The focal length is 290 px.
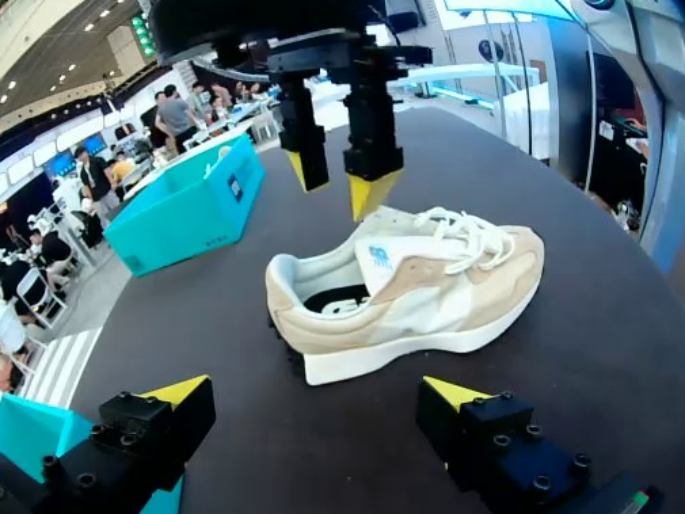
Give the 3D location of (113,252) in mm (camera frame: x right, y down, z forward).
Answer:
(-3343, -112, 3232)

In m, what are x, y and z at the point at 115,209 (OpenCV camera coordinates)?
(-1.365, -0.315, 1.332)

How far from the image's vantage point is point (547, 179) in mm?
427

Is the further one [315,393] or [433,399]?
[315,393]

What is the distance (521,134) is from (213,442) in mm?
2252

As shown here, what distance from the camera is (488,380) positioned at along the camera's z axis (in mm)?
216

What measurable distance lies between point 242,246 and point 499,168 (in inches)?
20.61

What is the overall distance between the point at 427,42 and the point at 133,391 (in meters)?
6.272

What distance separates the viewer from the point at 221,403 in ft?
0.859

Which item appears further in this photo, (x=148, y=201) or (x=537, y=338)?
(x=148, y=201)

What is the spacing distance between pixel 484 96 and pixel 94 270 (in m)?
6.468

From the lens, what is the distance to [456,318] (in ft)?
0.729

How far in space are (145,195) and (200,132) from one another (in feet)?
9.930

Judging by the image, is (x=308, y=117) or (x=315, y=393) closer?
(x=308, y=117)

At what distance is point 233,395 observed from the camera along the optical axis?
0.879 ft

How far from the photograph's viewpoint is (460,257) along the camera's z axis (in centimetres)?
20.8

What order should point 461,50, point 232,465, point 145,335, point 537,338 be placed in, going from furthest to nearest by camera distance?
point 461,50, point 145,335, point 537,338, point 232,465

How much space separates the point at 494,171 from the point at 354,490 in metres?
0.553

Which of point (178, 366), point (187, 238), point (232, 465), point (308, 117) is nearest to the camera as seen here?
point (308, 117)

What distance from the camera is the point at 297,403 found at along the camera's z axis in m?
0.248

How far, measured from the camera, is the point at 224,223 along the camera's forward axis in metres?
0.496

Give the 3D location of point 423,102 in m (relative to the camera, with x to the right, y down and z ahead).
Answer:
(1.440, -2.656, 4.292)

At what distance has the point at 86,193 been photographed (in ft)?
10.518
